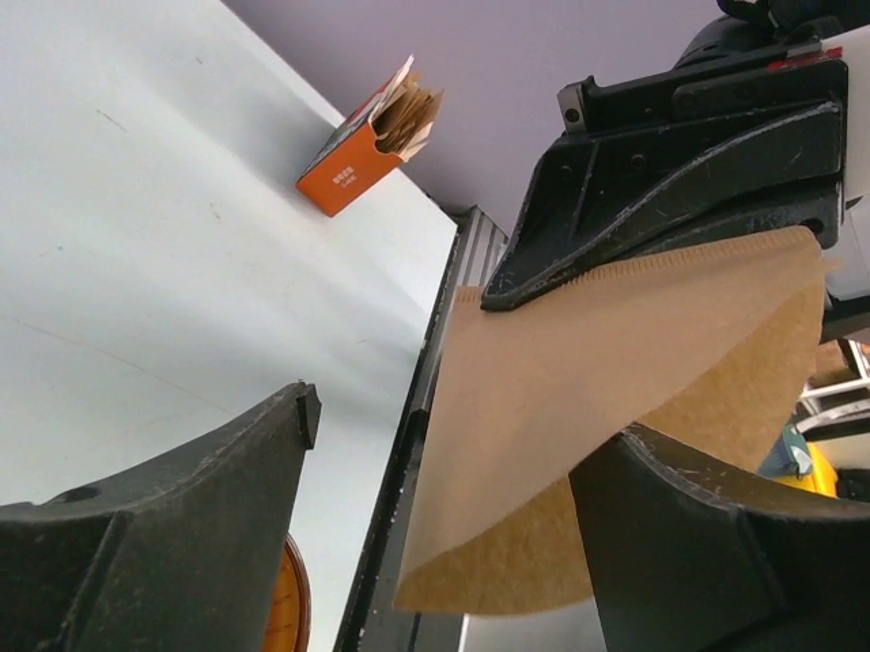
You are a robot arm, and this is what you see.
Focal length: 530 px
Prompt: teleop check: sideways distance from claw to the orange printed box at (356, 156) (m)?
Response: Left by 0.082 meters

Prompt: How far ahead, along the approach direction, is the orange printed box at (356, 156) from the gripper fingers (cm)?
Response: 40.1 centimeters

